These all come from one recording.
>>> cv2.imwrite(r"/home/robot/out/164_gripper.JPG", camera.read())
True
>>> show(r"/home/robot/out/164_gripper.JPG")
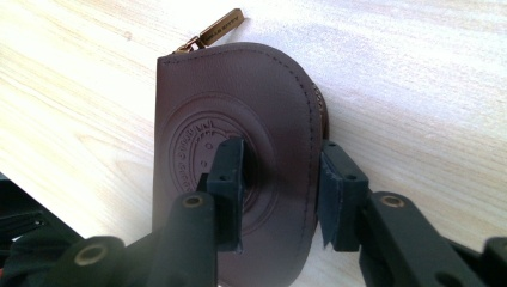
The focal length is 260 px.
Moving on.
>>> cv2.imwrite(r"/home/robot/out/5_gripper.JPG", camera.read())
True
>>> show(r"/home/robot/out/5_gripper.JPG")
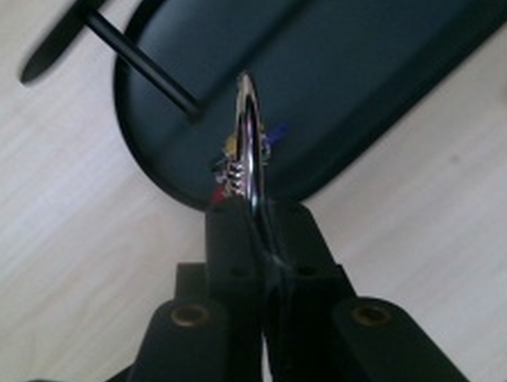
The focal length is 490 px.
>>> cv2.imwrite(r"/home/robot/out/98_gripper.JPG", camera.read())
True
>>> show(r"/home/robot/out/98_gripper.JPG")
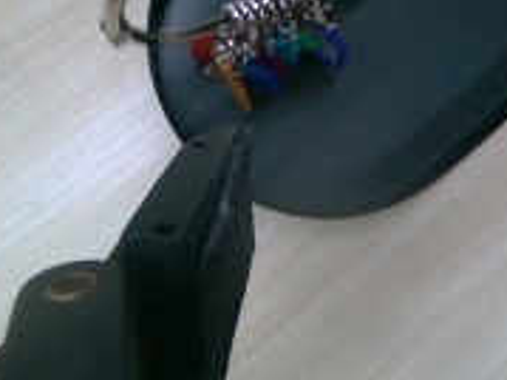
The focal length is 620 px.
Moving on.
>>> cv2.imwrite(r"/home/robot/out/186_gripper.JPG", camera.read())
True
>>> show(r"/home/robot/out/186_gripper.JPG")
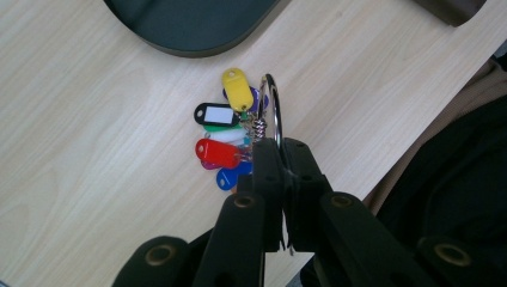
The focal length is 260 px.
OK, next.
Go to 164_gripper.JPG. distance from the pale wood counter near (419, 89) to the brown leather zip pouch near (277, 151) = 0.063 metres
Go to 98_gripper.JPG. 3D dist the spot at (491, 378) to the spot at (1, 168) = 0.242 metres
